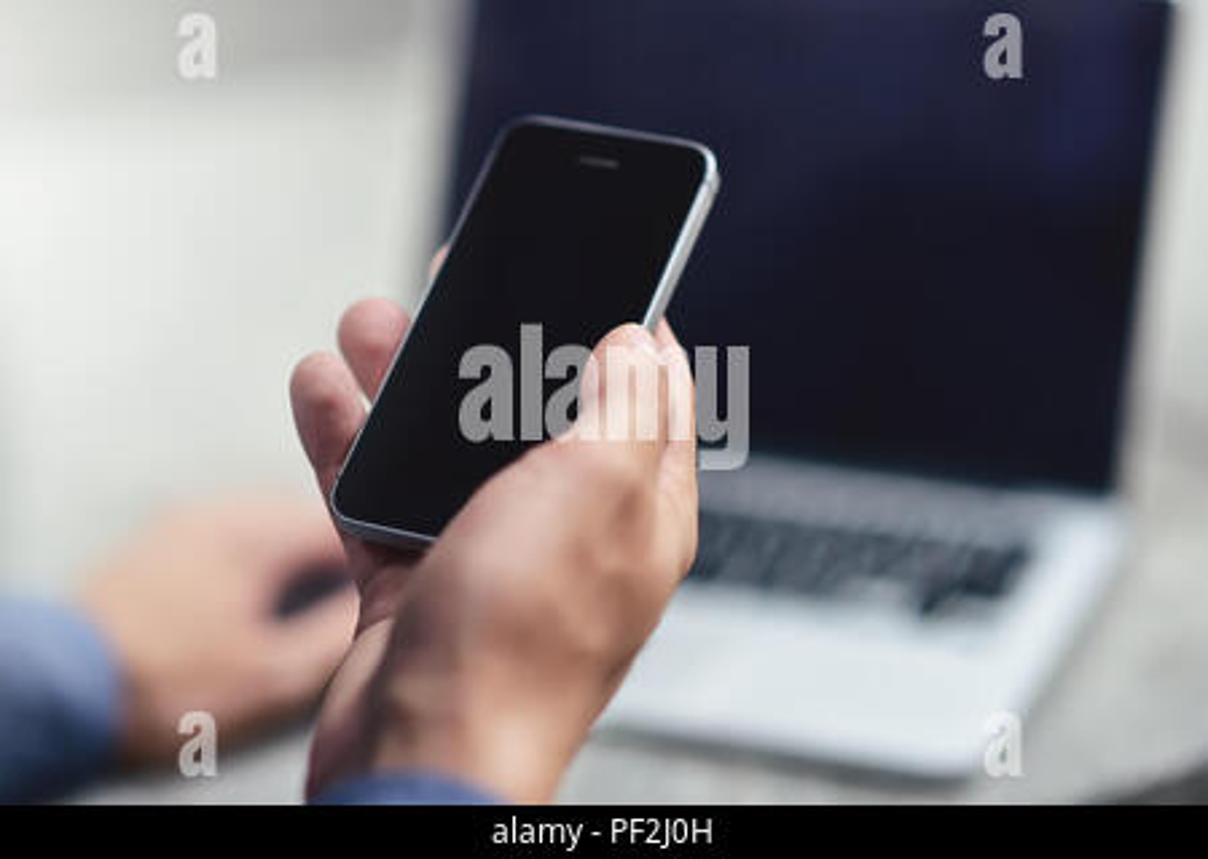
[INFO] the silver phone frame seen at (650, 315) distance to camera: 648 millimeters
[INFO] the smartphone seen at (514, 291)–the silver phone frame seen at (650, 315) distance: 39 millimeters
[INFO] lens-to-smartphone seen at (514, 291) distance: 663 millimeters
